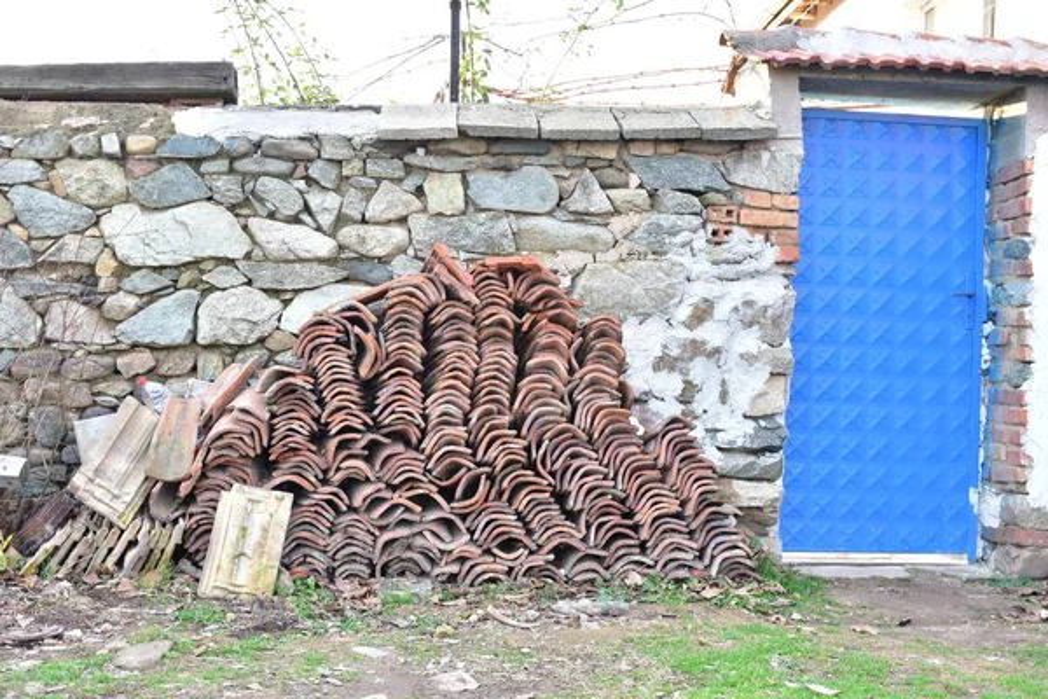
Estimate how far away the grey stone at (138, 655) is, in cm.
404.7
